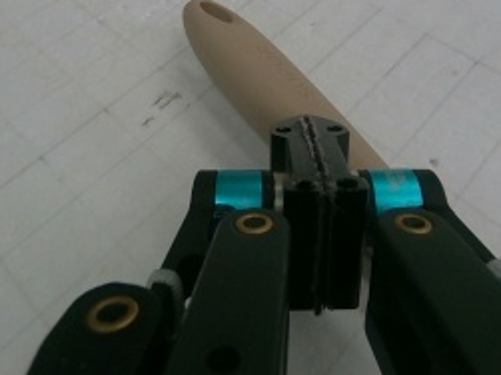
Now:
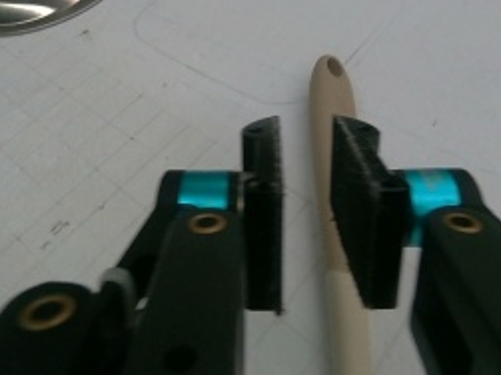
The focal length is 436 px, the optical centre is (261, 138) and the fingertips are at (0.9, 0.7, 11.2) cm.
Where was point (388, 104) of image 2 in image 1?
out of view
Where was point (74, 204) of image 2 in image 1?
[186, 71]
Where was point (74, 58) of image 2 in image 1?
out of view
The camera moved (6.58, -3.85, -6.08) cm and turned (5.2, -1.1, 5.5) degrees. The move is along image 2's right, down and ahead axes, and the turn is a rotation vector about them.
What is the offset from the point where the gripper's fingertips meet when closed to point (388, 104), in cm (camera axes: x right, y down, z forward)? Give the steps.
In image 1: out of view, so can't triangulate
Depth ≈ 22.4 cm
Right of the camera = (x - centre x) * depth / focal length = (388 - 261) * 22.4 / 436 = 6.5 cm
Down from the camera = (y - centre y) * depth / focal length = (104 - 138) * 22.4 / 436 = -1.7 cm
From the fingertips = (right, down, depth) - fingertips = (6.5, -1.7, 22.4) - (0.9, 0.7, 11.2) = (5.6, -2.4, 11.2) cm
Between the fingers? no
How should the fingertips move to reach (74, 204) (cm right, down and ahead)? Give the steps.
In image 1: (186, 71)
Lens distortion: small
Corrected for the turn = (186, 71) rotated by (-5.2, 1.1, -5.5) degrees = (191, 118)
Shift in x = 191 - 74 = 117 px
Pixels from centre = 191 - 261 = -70 px
Depth = (focal length * move right - pixels from centre * move ahead) / shift = (436 * 6.58 - (-70) * (-6.08)) / 117 = (2868.88 - 425.6) / 117 = 2443.28 / 117 = 20.9 cm
Right of the camera = (x - centre x) * depth / focal length = (74 - 261) * 20.9 / 436 = -9.0 cm
Down from the camera = (y - centre y) * depth / focal length = (204 - 138) * 20.9 / 436 = 3.2 cm
From the fingertips = (right, down, depth) - fingertips = (-9.0, 3.2, 20.9) - (0.9, 0.7, 11.2) = (-9.9, 2.5, 9.7) cm
Between the fingers? no
